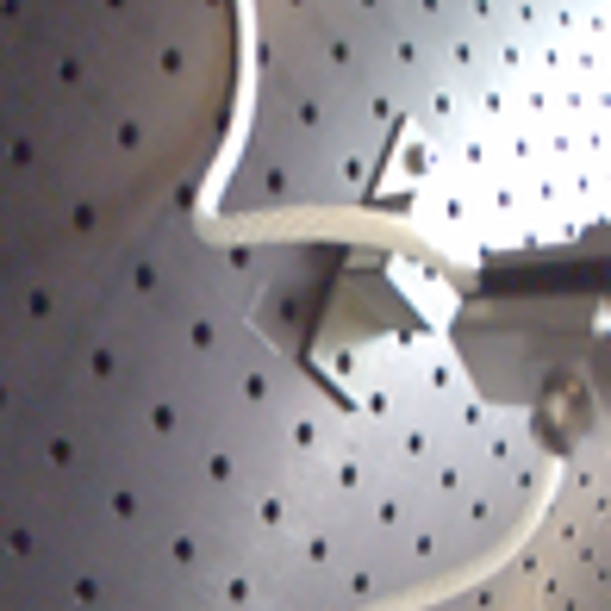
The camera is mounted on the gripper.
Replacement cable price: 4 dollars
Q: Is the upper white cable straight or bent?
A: Sharply bent
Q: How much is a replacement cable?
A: A replacement cable costs 4 dollars.
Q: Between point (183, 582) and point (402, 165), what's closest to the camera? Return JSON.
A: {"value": "point (183, 582)"}
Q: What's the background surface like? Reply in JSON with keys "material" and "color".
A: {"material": "metal", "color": "grey"}
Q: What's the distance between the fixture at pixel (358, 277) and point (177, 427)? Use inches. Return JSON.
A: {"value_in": 3.0}
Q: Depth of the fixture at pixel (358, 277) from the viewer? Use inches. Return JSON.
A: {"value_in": 9.4}
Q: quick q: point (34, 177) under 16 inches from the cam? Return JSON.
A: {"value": true}
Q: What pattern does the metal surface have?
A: It has a regular grid of small dark holes.
